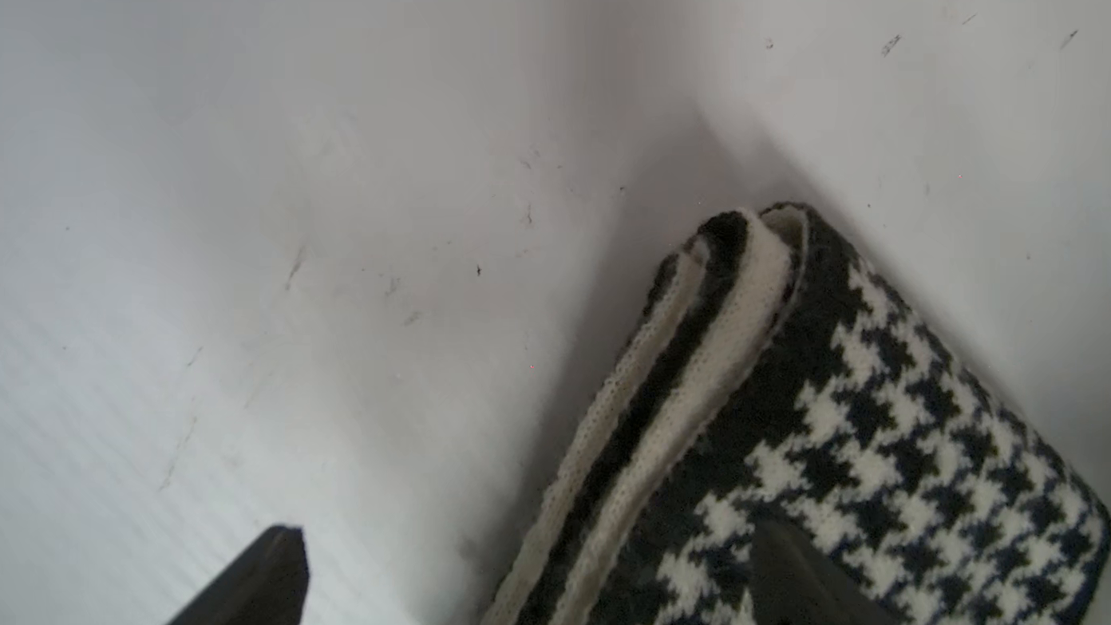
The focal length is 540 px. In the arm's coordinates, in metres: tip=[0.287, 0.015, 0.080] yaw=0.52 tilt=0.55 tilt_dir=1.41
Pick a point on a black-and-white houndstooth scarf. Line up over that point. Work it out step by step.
Black-and-white houndstooth scarf: pixel (788, 399)
Spot straight below the gripper: (449, 412)
Offset right in the picture ≈ 0.081 m
Offset up in the picture ≈ 0.008 m
Picture right, in the arm's axes = (cos(yaw), sin(yaw)) = (cos(0.52), sin(0.52)) = (0.868, 0.497)
Picture up, in the arm's axes = (-sin(yaw), cos(yaw)) = (-0.497, 0.868)
Move = offset right × picture right + offset up × picture up = 0.081 × (0.868, 0.497) + 0.008 × (-0.497, 0.868) = (0.066, 0.047) m
Goal = tip + move = (0.287, 0.015) + (0.066, 0.047) = (0.353, 0.062) m
Length of the move = √(0.066² + 0.047²) = 0.081 m
Lined up already (within 0.02 m)? 0.081 ≥ 0.02, so no
